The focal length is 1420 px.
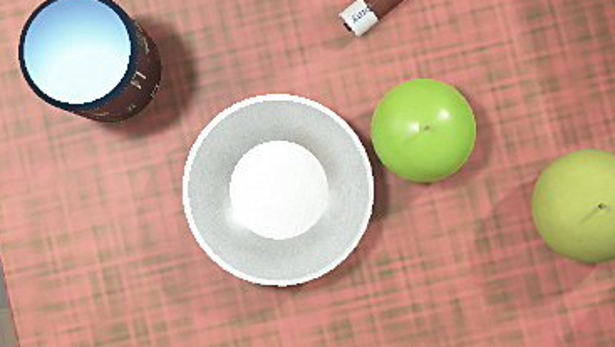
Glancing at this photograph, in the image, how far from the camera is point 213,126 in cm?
84.6

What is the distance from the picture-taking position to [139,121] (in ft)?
2.881

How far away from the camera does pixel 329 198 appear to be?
0.872 meters

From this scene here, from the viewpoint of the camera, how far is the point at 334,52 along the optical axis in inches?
34.57

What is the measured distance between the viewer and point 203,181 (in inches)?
33.84

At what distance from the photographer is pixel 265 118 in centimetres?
86.2
